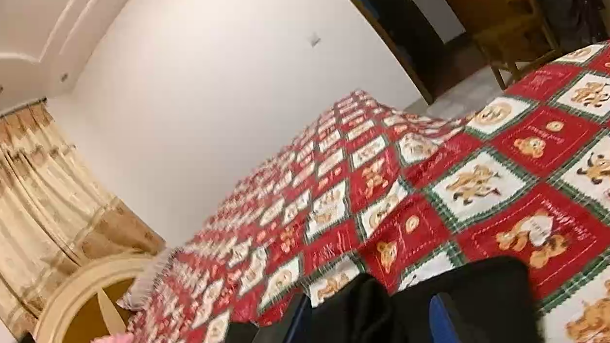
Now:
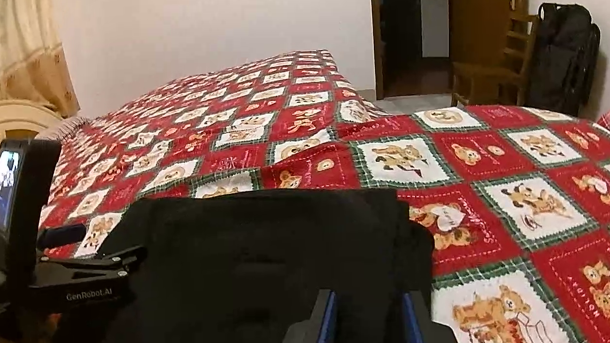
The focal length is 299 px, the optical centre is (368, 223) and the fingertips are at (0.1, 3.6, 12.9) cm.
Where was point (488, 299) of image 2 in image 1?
[597, 302]
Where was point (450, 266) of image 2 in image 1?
[555, 281]
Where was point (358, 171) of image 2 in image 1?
[442, 218]
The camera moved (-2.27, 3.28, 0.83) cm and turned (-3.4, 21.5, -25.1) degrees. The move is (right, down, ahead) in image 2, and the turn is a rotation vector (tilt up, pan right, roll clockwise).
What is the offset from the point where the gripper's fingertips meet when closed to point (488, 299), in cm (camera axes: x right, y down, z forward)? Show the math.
Match in image 1: (597, 302)
Lens distortion: too large to triangulate
Estimated depth ≈ 15.7 cm
Right of the camera ≈ 6.8 cm
Down from the camera ≈ 4.3 cm
Offset = (right, down, depth) - fingertips = (6.8, 4.3, 15.7) - (0.1, 3.6, 12.9) = (6.7, 0.7, 2.8) cm
Is that point where the fingertips would close? no
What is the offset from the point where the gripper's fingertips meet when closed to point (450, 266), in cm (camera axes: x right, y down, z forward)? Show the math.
Match in image 1: (555, 281)
Lens distortion: too large to triangulate
Estimated depth ≈ 17.9 cm
Right of the camera ≈ 5.1 cm
Down from the camera ≈ 2.7 cm
Offset = (right, down, depth) - fingertips = (5.1, 2.7, 17.9) - (0.1, 3.6, 12.9) = (5.0, -0.9, 5.0) cm
Is that point where the fingertips would close? no
